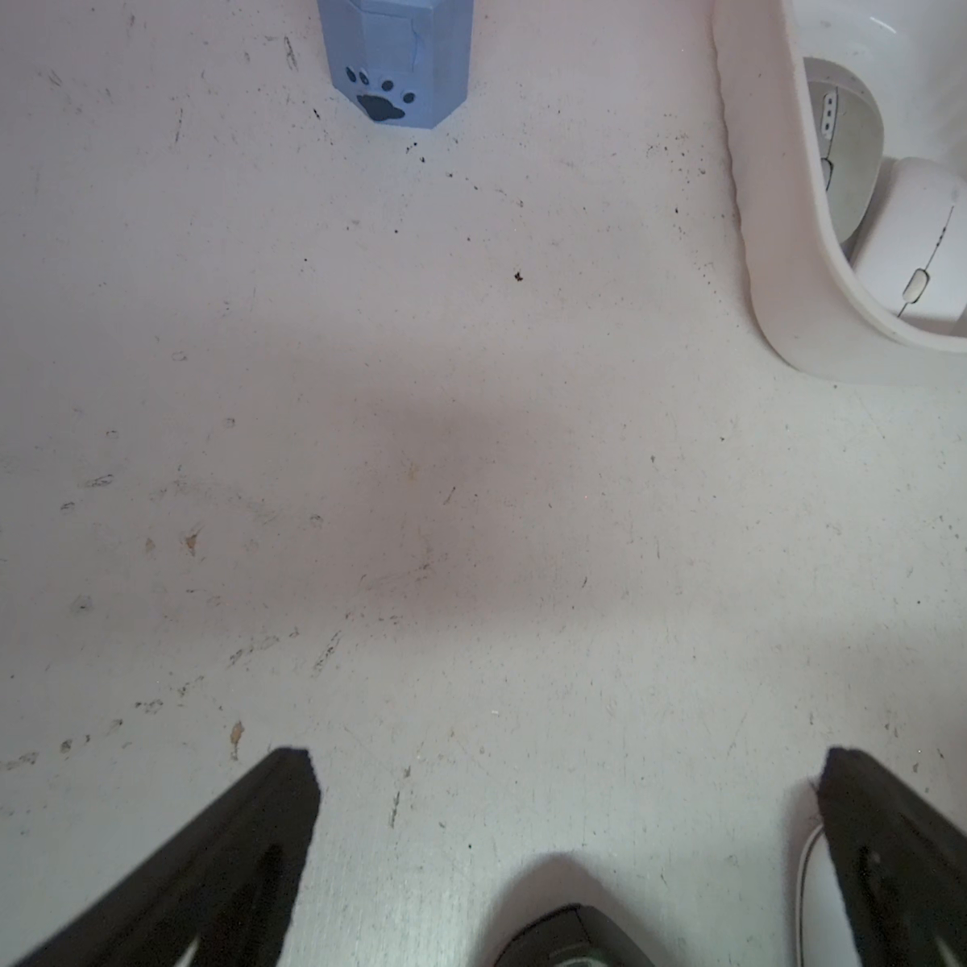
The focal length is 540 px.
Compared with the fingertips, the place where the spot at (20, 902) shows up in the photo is lower.
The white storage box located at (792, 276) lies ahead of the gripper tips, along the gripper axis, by 17.4 cm.
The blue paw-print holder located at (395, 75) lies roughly 24.5 cm from the fingertips.
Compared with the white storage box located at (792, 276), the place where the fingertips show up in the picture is lower.
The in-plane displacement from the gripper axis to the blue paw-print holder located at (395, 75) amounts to 6.8 cm left and 12.5 cm up.
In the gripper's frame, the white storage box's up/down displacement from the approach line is 5.6 cm up.
